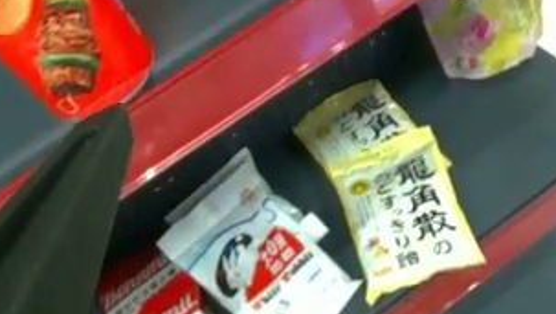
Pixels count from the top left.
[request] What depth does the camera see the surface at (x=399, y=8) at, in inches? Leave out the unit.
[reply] 13.8
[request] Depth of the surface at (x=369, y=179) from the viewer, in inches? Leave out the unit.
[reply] 28.1
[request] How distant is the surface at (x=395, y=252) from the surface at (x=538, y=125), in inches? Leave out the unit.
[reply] 9.4
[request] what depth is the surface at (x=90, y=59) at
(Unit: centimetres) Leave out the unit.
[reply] 30.1
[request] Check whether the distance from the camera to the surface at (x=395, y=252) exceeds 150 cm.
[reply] no
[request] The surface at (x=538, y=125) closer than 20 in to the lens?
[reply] no
